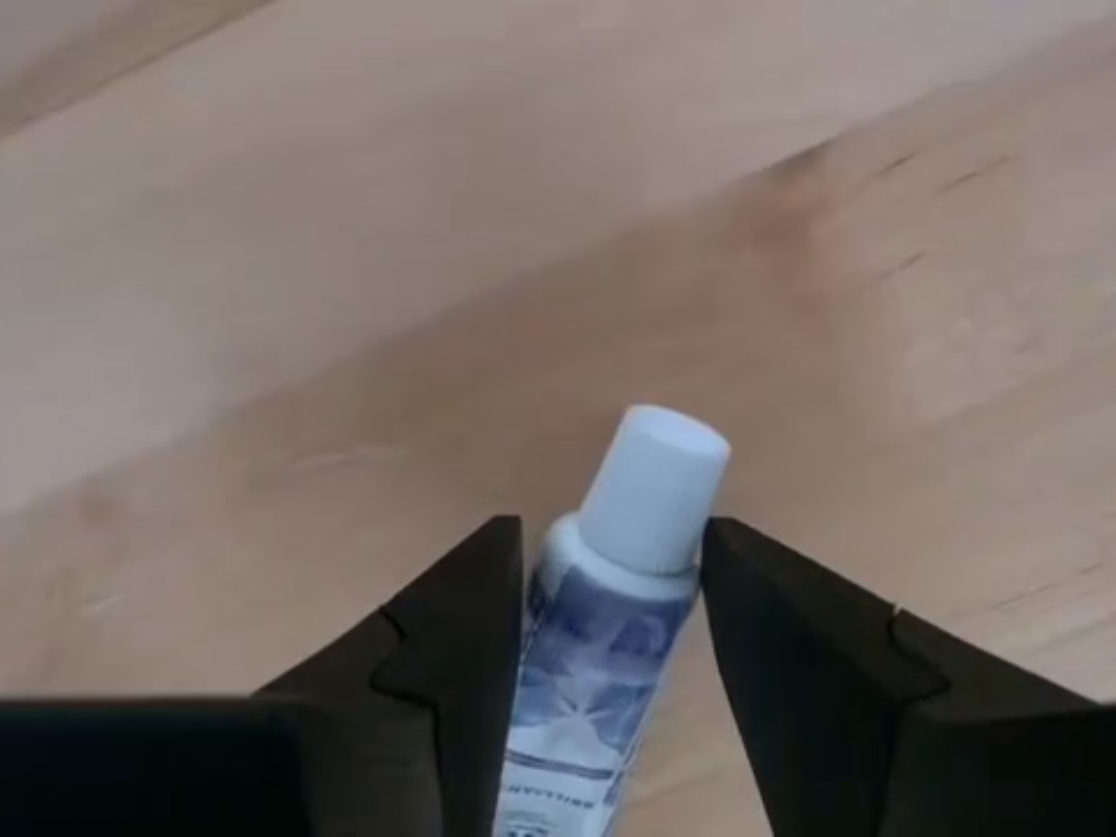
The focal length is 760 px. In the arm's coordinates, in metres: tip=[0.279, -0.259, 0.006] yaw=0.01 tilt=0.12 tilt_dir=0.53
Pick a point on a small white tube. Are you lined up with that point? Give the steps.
Small white tube: pixel (601, 617)
Going straight down, the gripper lands at: (617, 556)
Gap right in the image ≈ -0.004 m
Gap up in the image ≈ -0.005 m
Image right, in the arm's axes = (cos(yaw), sin(yaw)) = (cos(0.01), sin(0.01)) = (1.000, 0.010)
Image up, in the arm's axes = (-sin(yaw), cos(yaw)) = (-0.010, 1.000)
Move = gap right · image right + gap up · image up = -0.004 · (1.000, 0.010) + (-0.005) · (-0.010, 1.000) = (-0.004, -0.005) m
Goal = tip + move = (0.279, -0.259) + (-0.004, -0.005) = (0.275, -0.264) m
Distance to move = √((-0.004)² + (-0.005)²) = 0.006 m
Lined up (within 0.02 m)? 0.006 < 0.02, so yes
